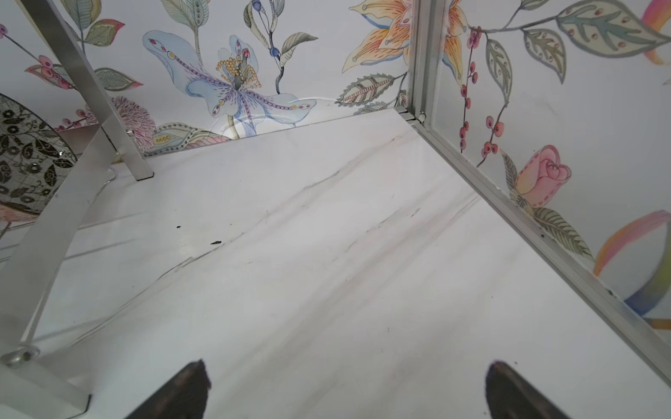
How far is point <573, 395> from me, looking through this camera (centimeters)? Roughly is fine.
16 centimeters

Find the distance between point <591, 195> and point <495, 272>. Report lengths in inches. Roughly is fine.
5 inches

